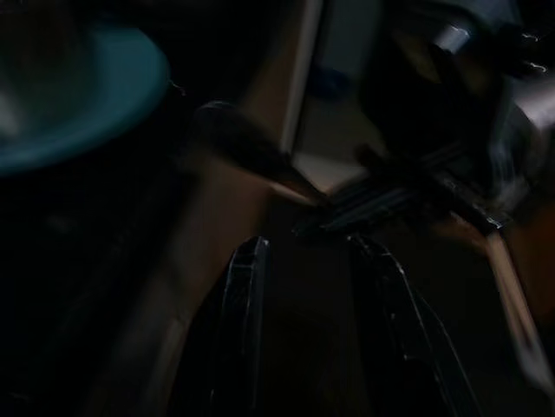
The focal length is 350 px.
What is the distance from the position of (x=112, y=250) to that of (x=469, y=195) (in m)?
0.159

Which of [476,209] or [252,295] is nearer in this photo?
[252,295]

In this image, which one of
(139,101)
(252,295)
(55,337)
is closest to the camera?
(252,295)

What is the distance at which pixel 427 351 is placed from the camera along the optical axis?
0.066 metres

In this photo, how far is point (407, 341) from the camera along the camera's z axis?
69 millimetres

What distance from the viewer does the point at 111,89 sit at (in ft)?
0.750

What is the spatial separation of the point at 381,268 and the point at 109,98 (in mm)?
206

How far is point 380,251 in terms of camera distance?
0.325 ft

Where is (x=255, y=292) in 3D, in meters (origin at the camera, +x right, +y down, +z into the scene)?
(-0.006, 0.020, 0.081)

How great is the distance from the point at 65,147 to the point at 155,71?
0.095 metres

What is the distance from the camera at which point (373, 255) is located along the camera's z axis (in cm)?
9.7

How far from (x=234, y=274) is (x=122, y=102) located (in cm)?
18.1

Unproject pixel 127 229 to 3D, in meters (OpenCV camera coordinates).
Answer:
(-0.074, 0.012, 0.171)

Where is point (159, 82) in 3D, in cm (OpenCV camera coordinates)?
(-8.4, -8.6, 24.8)

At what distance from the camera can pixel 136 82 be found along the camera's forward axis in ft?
0.785

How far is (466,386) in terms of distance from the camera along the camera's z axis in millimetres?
61

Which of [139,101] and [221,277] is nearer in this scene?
[221,277]

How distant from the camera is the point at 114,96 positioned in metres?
0.224

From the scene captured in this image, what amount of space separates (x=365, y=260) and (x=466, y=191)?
7.9 centimetres

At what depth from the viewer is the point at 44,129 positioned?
0.629ft

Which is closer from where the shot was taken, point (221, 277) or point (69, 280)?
point (221, 277)

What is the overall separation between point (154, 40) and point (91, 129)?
133 millimetres

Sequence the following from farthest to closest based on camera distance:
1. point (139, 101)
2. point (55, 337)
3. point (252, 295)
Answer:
1. point (139, 101)
2. point (55, 337)
3. point (252, 295)
